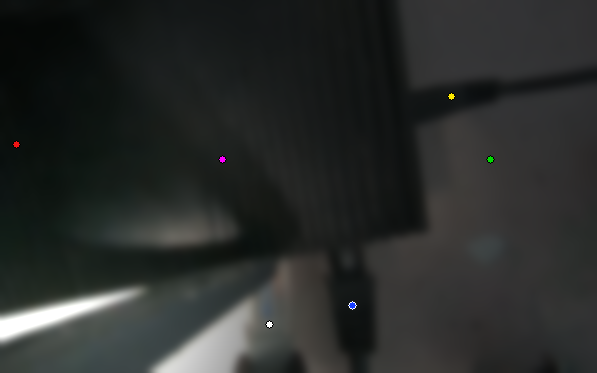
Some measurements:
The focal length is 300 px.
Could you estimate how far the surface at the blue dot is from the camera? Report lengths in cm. 8.4
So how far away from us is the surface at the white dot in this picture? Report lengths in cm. 8.6
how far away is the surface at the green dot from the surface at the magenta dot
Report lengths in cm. 8.3
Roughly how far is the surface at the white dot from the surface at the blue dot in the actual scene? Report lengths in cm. 2.4
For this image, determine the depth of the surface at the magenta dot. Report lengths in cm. 6.8
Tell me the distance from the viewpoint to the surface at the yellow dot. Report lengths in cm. 8.2
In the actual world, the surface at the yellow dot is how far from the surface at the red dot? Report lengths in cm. 10.8
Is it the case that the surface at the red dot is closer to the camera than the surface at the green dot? yes
